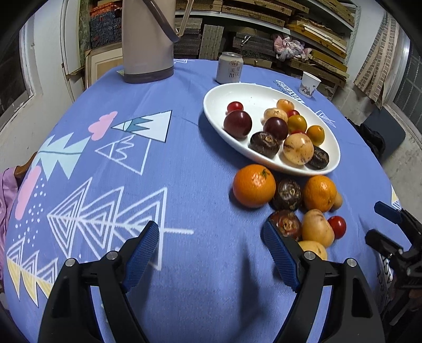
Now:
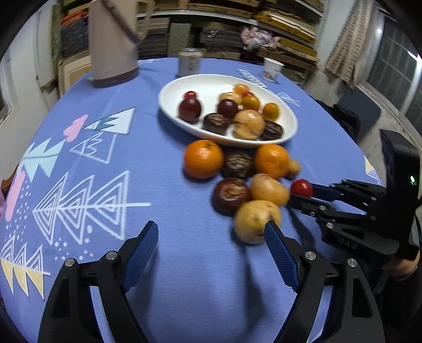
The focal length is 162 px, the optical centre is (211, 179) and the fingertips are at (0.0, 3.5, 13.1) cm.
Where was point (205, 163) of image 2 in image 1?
[258, 192]
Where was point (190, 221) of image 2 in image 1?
[237, 254]
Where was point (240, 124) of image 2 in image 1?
[291, 148]
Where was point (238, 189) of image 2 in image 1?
[290, 224]
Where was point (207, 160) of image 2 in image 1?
[261, 190]
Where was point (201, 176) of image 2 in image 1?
[251, 205]
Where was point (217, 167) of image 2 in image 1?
[269, 197]
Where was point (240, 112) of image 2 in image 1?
[292, 136]
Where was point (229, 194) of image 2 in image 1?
[283, 229]
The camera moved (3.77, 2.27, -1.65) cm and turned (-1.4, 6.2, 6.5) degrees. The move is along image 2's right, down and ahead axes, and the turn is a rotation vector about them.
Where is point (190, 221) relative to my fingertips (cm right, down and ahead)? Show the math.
In image 1: (237, 254)
Lens distortion: small
Without the rotation = (237, 254) rotated by (1.4, -6.2, -6.5) degrees = (227, 246)
Shift in x = 227 - 190 = 37 px
Pixels from centre = 227 - 211 = 16 px
Depth = (focal length · move right - pixels from centre · move ahead) / shift = (162 · 3.77 - 16 · (-1.65)) / 37 = (610.74 - (-26.4)) / 37 = 637.14 / 37 = 17.2 cm
Right of the camera = (x - centre x) · depth / focal length = (190 - 211) · 17.2 / 162 = -2.2 cm
Down from the camera = (y - centre y) · depth / focal length = (221 - 179) · 17.2 / 162 = 4.5 cm
From the fingertips = (right, down, depth) - fingertips = (-2.2, 4.5, 17.2) - (0.0, 3.5, 13.1) = (-2.2, 1.0, 4.1) cm
Between the fingers? no
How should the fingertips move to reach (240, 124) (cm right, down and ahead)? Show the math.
In image 1: (291, 148)
Lens distortion: too large to triangulate
Depth by eye ≈ 21.8 cm
Right of the camera ≈ 4.1 cm
Down from the camera ≈ -7.9 cm
From the fingertips = (right, down, depth) - fingertips = (4.1, -7.9, 21.8) - (0.0, 3.5, 13.1) = (4.1, -11.4, 8.7) cm
Between the fingers? no
